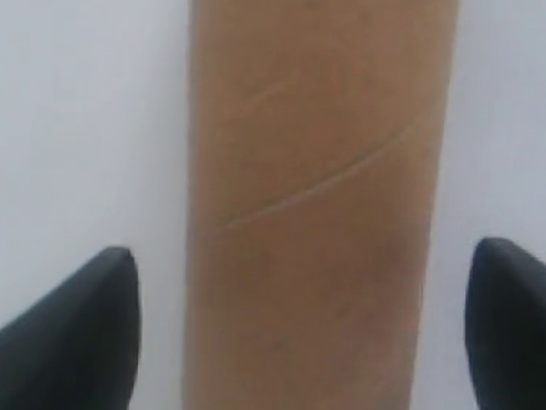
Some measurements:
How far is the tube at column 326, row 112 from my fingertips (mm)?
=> 37 mm
